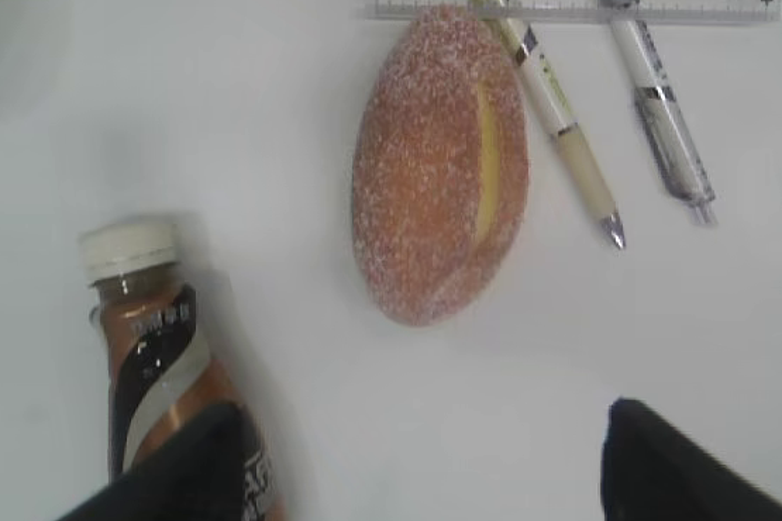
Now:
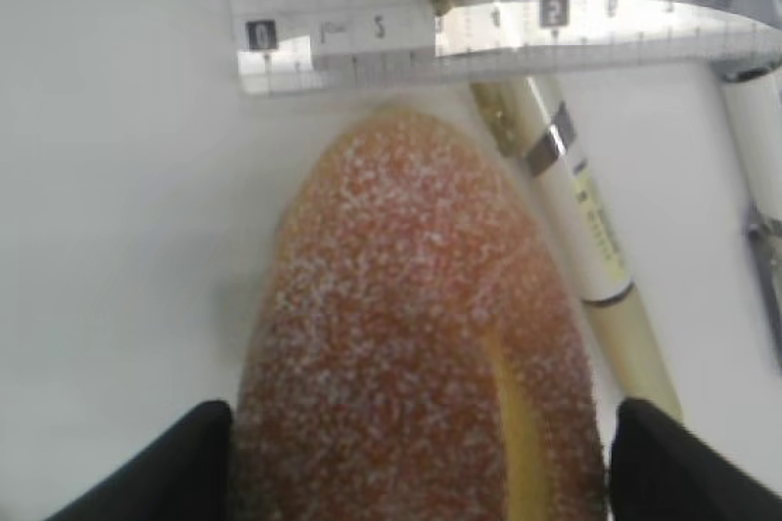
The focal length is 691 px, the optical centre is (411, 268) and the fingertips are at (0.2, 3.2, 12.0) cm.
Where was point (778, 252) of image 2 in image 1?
[650, 108]
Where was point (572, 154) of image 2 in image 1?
[537, 50]
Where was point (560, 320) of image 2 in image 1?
[510, 83]
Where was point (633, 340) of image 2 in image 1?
[579, 154]
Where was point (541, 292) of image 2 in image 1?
[503, 69]
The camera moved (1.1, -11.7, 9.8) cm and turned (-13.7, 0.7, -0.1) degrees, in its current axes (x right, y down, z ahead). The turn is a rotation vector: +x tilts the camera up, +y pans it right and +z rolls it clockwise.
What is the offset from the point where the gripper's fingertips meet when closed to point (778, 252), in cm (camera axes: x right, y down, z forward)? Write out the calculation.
Match in image 1: (650, 108)
Lens distortion: small
Without the rotation = (650, 108) rotated by (13.7, -0.7, 0.1) degrees = (662, -78)
Disparity in y = -78 − 252 = -330 px
Pixels from centre = -78 − 268 = -346 px
Depth = (focal length × move down − pixels from centre × move ahead) ÷ disparity = (691 × (-11.7) − (-346) × 9.8) ÷ (-330) = (-8084.7 − (-3390.8)) ÷ (-330) = -4693.9 ÷ (-330) = 14.2 cm
Right of the camera = (x − centre x) × depth ÷ focal length = (778 − 411) × 14.2 ÷ 691 = 7.5 cm
Down from the camera = (y − centre y) × depth ÷ focal length = (252 − 268) × 14.2 ÷ 691 = -0.3 cm
Offset = (right, down, depth) − fingertips = (7.5, -0.3, 14.2) − (0.2, 3.2, 12.0) = (7.3, -3.5, 2.2) cm
Between the fingers? no
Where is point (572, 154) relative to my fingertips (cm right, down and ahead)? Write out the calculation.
Match in image 1: (537, 50)
Lens distortion: small
Without the rotation = (537, 50) rotated by (13.7, -0.7, 0.1) degrees = (543, -150)
Disparity in y = -150 − 154 = -304 px
Pixels from centre = -150 − 268 = -418 px
Depth = (focal length × move down − pixels from centre × move ahead) ÷ disparity = (691 × (-11.7) − (-418) × 9.8) ÷ (-304) = (-8084.7 − (-4096.4)) ÷ (-304) = -3988.3 ÷ (-304) = 13.1 cm
Right of the camera = (x − centre x) × depth ÷ focal length = (572 − 411) × 13.1 ÷ 691 = 3.1 cm
Down from the camera = (y − centre y) × depth ÷ focal length = (154 − 268) × 13.1 ÷ 691 = -2.2 cm
Offset = (right, down, depth) − fingertips = (3.1, -2.2, 13.1) − (0.2, 3.2, 12.0) = (2.9, -5.4, 1.1) cm
Between the fingers? no
